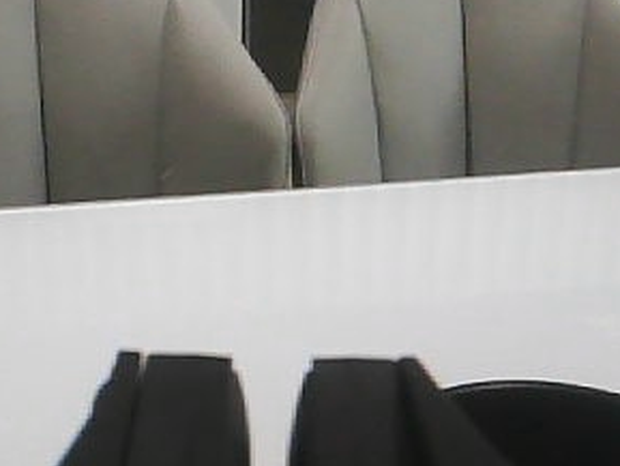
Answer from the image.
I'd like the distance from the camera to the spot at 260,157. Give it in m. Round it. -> 1.09 m.
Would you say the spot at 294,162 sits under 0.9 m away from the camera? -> No.
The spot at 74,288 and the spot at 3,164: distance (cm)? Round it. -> 42 cm.
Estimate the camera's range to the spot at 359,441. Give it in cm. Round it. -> 10 cm.
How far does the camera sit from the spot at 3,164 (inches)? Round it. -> 44 in.
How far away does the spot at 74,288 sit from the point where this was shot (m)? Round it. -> 0.74 m.
